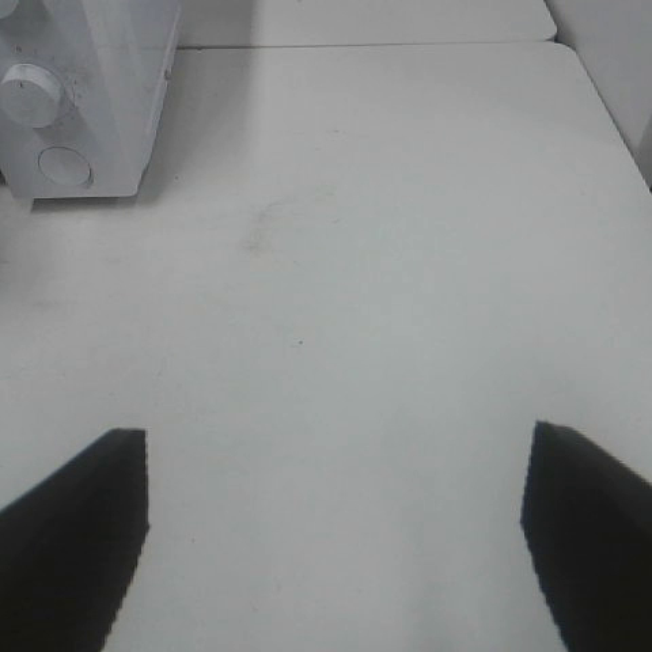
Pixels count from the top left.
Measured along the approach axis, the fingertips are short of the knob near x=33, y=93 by 34.7 cm.
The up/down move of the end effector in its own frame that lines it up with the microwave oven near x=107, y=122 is 1.9 cm up.
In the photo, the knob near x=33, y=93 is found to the left of the gripper.
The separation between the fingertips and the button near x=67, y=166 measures 43.5 cm.
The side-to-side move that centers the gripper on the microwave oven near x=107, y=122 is 14.8 cm left.
